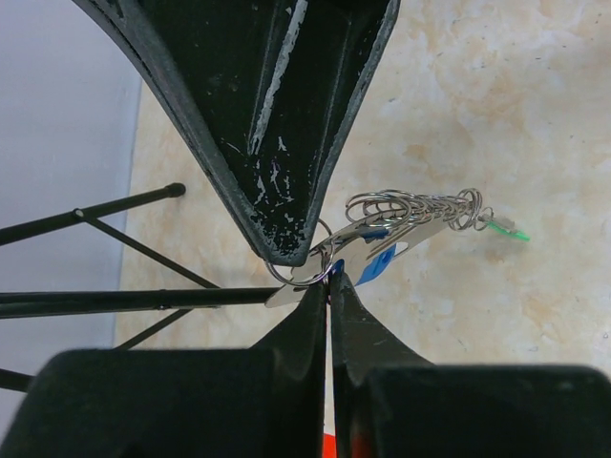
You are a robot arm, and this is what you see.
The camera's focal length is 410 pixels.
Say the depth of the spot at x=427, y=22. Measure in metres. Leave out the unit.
0.37
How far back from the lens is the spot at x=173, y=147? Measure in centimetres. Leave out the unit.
56
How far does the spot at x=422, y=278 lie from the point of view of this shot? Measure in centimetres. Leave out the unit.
34
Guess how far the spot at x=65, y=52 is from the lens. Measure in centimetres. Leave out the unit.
57
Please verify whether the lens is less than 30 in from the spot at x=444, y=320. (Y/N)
Y.
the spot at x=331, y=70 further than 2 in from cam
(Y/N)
Y.
